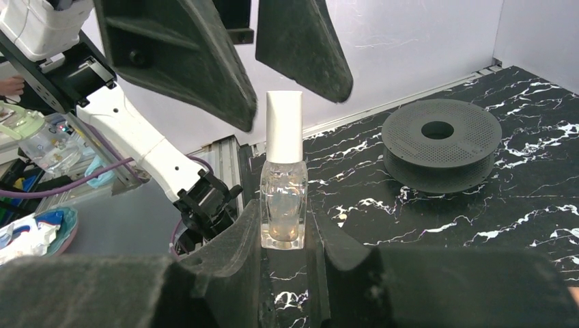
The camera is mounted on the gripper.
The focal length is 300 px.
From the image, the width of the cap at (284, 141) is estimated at 1.5 centimetres.
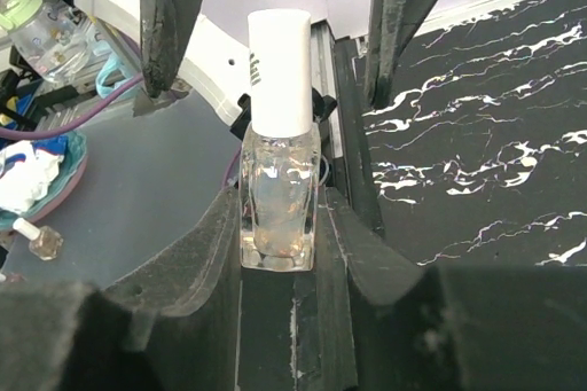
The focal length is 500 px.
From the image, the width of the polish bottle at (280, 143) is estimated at 1.9 centimetres.
